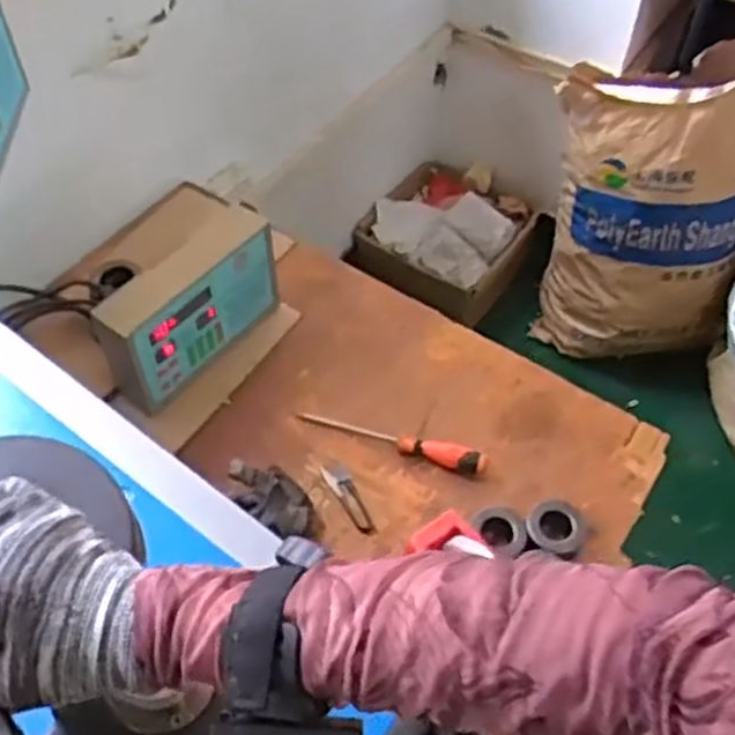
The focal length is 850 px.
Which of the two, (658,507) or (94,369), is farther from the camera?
(658,507)

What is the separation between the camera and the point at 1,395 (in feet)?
2.415

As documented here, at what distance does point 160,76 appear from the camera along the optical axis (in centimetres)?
119.3

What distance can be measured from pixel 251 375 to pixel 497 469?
31.8 cm

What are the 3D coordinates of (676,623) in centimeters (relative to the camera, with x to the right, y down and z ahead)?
(11.0, 9.1, 30.8)

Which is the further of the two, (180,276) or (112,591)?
(180,276)

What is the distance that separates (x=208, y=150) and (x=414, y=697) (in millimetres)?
1103

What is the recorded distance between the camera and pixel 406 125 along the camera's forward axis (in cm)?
180.0

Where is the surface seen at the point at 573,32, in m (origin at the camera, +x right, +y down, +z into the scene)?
(0.392, -0.635, 1.571)

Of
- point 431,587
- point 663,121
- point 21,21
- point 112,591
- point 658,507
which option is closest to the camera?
point 431,587

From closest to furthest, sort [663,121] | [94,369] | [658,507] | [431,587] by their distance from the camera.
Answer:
[431,587] < [94,369] < [663,121] < [658,507]

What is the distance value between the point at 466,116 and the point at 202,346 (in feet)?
3.518

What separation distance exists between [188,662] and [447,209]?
59.29 inches

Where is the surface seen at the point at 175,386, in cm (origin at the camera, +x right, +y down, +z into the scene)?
(-22.5, 2.2, 100.1)

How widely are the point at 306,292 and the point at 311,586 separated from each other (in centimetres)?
74.3

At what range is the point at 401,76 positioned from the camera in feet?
5.509

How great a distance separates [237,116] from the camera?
133.9 cm

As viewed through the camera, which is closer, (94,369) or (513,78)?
(94,369)

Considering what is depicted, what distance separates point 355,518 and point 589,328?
3.121 ft

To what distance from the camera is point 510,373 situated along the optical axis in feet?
3.439

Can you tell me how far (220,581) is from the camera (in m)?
0.406

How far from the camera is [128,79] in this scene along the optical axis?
1144 millimetres

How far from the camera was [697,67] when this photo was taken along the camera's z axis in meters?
1.422
